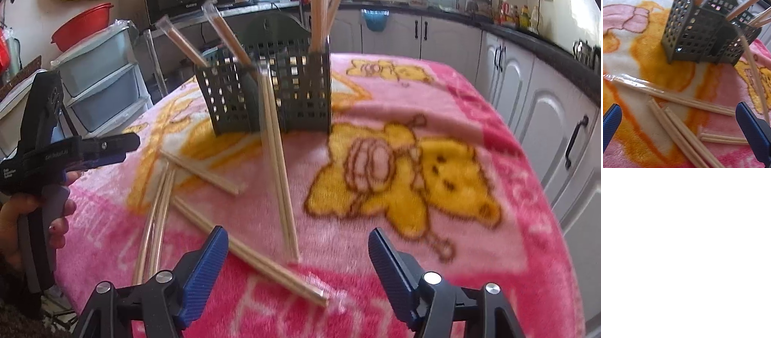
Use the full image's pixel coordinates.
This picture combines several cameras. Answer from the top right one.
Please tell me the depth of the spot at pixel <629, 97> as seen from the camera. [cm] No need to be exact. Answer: Close to 17 centimetres.
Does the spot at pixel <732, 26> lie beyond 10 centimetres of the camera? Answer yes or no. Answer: Yes.
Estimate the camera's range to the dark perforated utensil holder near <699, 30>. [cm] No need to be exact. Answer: Estimated at 21 centimetres.
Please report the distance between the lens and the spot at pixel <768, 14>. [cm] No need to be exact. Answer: 22 centimetres from the camera.
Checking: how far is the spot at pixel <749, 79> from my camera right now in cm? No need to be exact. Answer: 32 centimetres or so.
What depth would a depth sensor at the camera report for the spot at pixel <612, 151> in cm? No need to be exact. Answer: The depth is 12 centimetres.
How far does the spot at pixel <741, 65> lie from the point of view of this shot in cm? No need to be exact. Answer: Its depth is about 34 centimetres.
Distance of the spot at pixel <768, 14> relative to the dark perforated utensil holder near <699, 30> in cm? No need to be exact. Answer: Somewhere around 15 centimetres.
